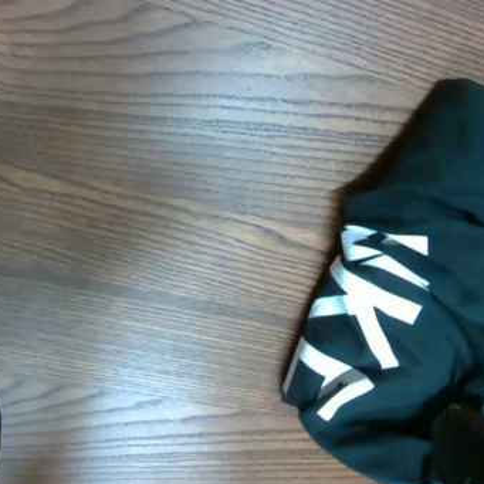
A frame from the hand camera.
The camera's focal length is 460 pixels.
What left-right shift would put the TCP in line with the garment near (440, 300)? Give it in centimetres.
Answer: Probably 17.0 cm right.
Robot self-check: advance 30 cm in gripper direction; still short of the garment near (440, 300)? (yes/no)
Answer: No
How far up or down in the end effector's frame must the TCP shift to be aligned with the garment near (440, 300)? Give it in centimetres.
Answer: It's 11.4 cm down in the gripper's frame.
